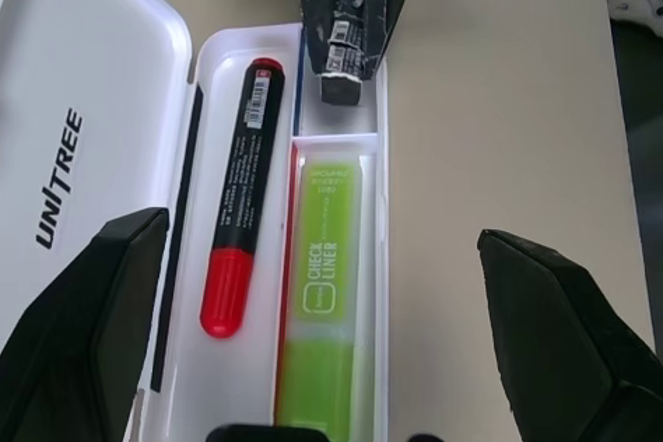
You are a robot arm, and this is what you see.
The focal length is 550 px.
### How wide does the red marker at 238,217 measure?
16 mm.

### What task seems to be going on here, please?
Packing or unpacking stationery

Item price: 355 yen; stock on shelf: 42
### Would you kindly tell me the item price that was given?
355 yen

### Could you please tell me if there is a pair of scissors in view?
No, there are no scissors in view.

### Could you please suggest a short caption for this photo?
Open pencil case with pens

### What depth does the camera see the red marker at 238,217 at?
215 mm.

